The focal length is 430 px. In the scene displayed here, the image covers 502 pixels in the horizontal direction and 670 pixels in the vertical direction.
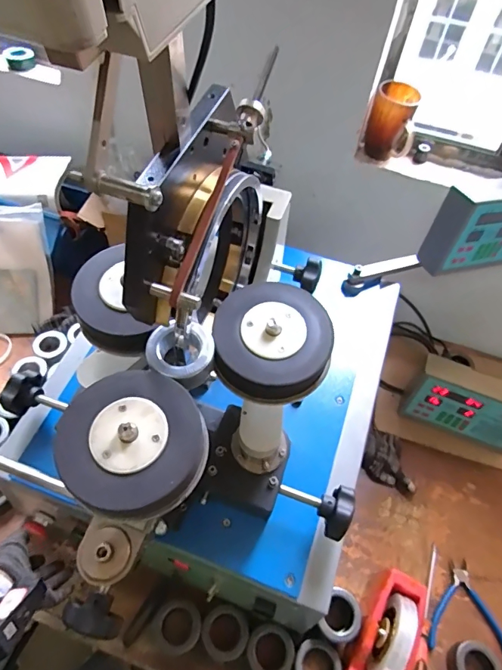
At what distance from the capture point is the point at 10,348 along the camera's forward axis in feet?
2.96

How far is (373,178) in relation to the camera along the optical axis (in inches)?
32.92

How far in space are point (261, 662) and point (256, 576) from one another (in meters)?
0.20

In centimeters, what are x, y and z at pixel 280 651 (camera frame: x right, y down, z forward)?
(4.3, 46.7, 63.0)

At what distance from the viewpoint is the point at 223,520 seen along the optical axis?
566 mm

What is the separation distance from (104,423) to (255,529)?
0.911 ft

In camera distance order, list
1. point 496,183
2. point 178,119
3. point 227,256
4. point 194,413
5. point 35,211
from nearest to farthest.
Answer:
point 178,119 < point 194,413 < point 227,256 < point 496,183 < point 35,211

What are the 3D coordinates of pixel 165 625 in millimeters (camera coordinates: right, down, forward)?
(-123, 422, 619)

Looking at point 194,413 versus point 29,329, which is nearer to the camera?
point 194,413

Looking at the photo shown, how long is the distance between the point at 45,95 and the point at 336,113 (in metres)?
0.67

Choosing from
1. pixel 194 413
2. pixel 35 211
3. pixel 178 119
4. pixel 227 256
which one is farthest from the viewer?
pixel 35 211

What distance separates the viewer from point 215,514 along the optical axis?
0.57 meters

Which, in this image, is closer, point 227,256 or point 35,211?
point 227,256

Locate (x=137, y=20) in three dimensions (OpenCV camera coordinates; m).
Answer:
(-0.048, -0.132, 0.179)

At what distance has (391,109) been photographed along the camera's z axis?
0.76 meters

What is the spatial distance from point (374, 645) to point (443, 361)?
48.8 centimetres

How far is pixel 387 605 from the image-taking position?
2.075ft

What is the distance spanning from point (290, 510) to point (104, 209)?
736 mm

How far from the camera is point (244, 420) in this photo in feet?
1.69

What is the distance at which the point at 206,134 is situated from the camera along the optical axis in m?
0.41

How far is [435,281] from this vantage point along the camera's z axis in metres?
0.94

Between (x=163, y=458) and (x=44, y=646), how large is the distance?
1082 millimetres
